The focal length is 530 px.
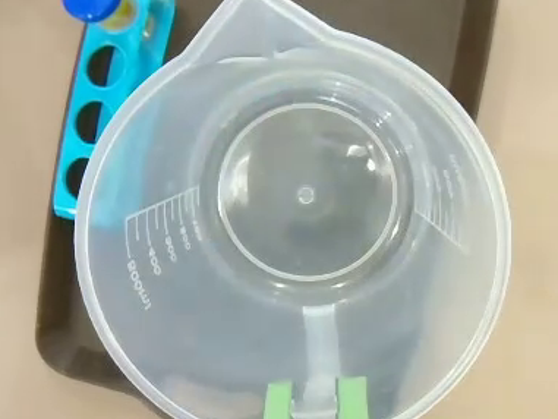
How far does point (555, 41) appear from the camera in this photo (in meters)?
0.376

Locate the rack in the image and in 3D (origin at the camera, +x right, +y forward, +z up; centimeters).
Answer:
(98, 97), at (-11.7, 33.0, 7.5)

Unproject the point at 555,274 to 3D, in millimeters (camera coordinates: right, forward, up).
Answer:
(227, 393, -48)

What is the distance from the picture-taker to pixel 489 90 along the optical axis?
15.05 inches

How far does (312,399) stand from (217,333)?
0.033 metres

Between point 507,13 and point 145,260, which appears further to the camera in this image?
point 507,13

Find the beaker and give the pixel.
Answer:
(298, 205)

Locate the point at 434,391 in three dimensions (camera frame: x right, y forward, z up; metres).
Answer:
(0.034, 0.106, -0.039)

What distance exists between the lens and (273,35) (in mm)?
110

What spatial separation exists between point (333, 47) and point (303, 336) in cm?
8.9

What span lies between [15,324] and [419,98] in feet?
1.364

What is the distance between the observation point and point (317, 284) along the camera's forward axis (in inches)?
6.95

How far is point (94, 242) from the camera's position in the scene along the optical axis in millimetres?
109

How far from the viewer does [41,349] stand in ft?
1.250

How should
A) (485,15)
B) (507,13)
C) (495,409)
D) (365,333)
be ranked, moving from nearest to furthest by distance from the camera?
(365,333)
(485,15)
(507,13)
(495,409)

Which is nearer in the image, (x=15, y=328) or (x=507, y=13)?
(x=507, y=13)

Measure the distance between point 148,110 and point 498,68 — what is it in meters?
0.350

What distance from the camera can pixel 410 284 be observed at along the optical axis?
0.150 m

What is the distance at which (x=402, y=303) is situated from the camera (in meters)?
0.147
